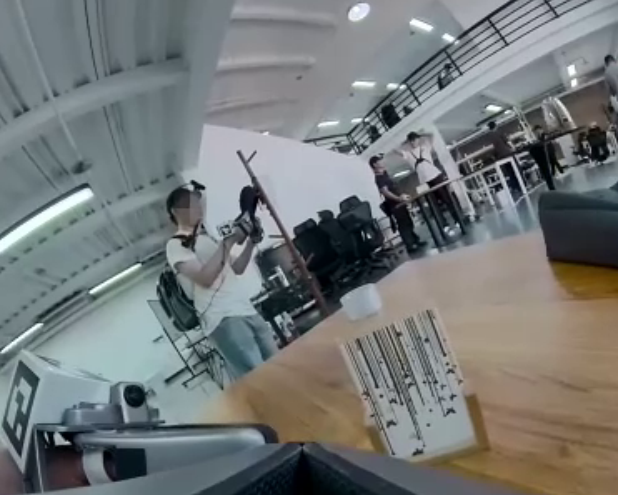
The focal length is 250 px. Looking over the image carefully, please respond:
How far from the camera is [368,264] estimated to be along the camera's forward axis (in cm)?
347.1

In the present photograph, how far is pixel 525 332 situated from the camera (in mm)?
272

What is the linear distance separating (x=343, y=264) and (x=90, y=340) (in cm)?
470.8

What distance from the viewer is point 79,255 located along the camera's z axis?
3302 mm

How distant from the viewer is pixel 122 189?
2.820 meters

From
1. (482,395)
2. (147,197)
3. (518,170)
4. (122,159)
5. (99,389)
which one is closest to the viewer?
(99,389)

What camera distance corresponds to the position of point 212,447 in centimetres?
9.5

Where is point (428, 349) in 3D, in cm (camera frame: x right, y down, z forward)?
(9.8, 7.8, 18.0)

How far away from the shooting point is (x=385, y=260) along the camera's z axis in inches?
138.44

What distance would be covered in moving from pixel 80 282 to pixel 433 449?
5.481m

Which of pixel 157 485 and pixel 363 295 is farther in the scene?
pixel 363 295

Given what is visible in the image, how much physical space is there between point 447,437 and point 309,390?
30.6 cm

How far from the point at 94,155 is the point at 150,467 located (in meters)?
3.019

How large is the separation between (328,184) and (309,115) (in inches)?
123.92

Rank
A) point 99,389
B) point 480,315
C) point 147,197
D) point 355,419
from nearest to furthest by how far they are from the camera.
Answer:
point 99,389, point 355,419, point 480,315, point 147,197

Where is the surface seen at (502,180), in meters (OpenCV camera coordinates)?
(3.008, -1.197, 3.529)

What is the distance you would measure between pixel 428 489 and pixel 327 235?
3.462 m

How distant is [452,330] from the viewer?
0.379m

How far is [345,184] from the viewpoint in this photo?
441.0 cm

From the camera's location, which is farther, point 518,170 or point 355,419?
point 518,170

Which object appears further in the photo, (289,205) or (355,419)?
(289,205)

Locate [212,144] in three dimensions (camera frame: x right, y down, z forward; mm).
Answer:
(-1312, -1476, 3418)

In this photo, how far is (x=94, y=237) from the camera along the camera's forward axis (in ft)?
10.593
